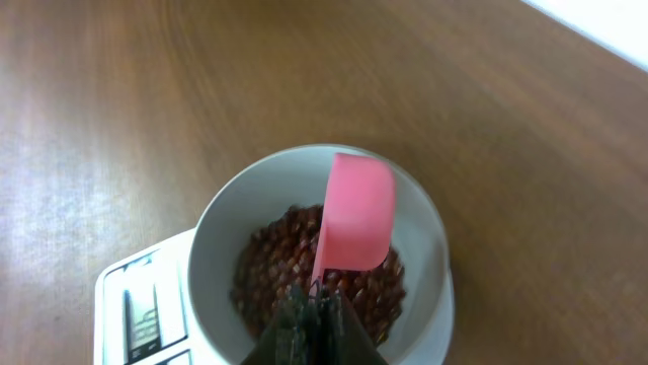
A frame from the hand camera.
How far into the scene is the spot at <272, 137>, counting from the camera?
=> 31.2 cm
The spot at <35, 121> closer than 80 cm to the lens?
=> Yes
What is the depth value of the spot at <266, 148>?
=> 30.5 cm
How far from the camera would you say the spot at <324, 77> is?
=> 35.6 cm
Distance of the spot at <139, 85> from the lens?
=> 37.8 cm
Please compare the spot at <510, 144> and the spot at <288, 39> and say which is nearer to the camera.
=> The spot at <510, 144>
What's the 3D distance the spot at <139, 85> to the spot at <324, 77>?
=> 21.5 cm
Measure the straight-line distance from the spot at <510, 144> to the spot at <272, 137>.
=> 21.2 cm
